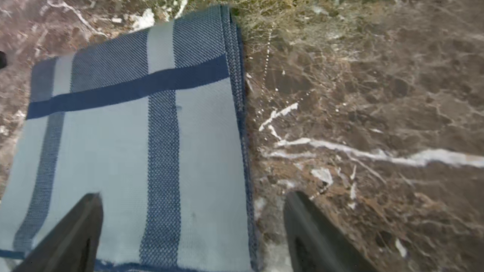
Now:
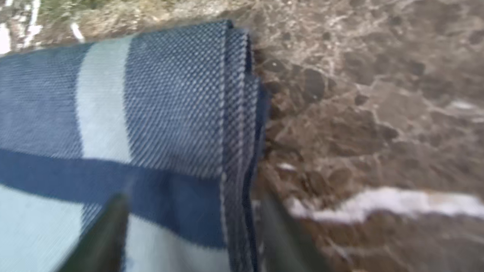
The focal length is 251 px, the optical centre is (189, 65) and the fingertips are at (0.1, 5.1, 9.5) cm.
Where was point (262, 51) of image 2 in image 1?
[367, 63]
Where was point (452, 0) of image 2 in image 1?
out of view
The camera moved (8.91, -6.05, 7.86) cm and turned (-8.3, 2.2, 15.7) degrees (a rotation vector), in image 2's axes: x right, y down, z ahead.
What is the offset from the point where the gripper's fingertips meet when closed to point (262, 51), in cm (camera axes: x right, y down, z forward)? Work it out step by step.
Match in image 1: (367, 63)
Lens distortion: small
Corrected for the turn = (367, 63) rotated by (8.3, -2.2, -15.7) degrees = (345, -20)
Disparity in x = 345 - 262 = 83 px
Pixels from centre = 345 - 189 = 156 px
Depth = (focal length * move right - pixels from centre * move ahead) / disparity = (251 * 8.91 - 156 * 7.86) / 83 = (2236.41 - 1226.16) / 83 = 1010.25 / 83 = 12.2 cm
Right of the camera = (x - centre x) * depth / focal length = (262 - 189) * 12.2 / 251 = 3.5 cm
Down from the camera = (y - centre y) * depth / focal length = (51 - 65) * 12.2 / 251 = -0.7 cm
From the fingertips = (right, down, depth) - fingertips = (3.5, -0.7, 12.2) - (0.1, 5.1, 9.5) = (3.4, -5.8, 2.7) cm
If I closed now, would that point be between the fingertips? no
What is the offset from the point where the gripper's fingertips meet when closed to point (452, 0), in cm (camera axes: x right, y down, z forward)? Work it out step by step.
Match in image 1: out of view, so can't triangulate
Depth ~ 9.1 cm
Right of the camera = (x - centre x) * depth / focal length = (452 - 189) * 9.1 / 251 = 9.5 cm
Down from the camera = (y - centre y) * depth / focal length = (0 - 65) * 9.1 / 251 = -2.4 cm
From the fingertips = (right, down, depth) - fingertips = (9.5, -2.4, 9.1) - (0.1, 5.1, 9.5) = (9.4, -7.5, -0.4) cm
If I closed now, would that point be between the fingertips? no
